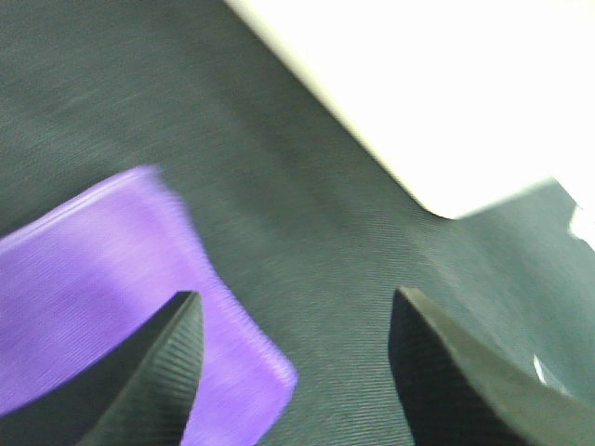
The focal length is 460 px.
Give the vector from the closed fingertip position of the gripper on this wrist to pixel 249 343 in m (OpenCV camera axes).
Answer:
(-0.025, 0.044, 0.127)

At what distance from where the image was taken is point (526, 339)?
1.196 ft

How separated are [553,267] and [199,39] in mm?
368

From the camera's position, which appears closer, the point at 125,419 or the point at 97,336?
the point at 125,419

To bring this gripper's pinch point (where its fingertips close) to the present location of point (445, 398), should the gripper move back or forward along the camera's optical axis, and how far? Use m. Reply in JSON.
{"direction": "back", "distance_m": 0.035}

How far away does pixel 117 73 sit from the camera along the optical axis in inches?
11.28

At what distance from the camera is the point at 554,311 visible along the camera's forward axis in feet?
1.305

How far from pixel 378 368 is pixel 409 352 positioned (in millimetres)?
196

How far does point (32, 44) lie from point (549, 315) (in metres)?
0.431

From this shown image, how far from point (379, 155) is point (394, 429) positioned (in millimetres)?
197

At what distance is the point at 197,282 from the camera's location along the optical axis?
0.249 m

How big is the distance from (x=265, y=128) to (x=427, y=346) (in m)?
0.253

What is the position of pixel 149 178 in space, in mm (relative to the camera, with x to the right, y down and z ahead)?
(-84, -14, 264)

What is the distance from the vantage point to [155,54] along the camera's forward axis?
0.309m

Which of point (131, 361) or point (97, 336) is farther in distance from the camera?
point (97, 336)

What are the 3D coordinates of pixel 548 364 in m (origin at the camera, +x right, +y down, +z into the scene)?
(0.197, 0.127, 0.363)

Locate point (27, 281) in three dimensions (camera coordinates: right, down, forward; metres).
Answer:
(-0.121, 0.035, 0.209)

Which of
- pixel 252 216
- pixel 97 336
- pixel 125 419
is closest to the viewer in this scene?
pixel 125 419

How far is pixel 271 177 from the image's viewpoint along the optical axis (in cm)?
31.2

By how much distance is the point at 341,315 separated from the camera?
0.291m

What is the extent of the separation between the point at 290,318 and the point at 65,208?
0.136 m

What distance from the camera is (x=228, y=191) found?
288 mm

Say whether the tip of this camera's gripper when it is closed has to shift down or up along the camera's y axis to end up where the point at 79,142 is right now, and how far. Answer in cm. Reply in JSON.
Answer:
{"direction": "up", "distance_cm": 6.5}

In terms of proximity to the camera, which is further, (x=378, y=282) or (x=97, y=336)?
(x=378, y=282)

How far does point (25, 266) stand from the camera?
0.693ft

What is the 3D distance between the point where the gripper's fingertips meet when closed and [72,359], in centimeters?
13.3

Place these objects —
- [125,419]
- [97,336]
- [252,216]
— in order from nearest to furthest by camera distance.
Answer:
1. [125,419]
2. [97,336]
3. [252,216]
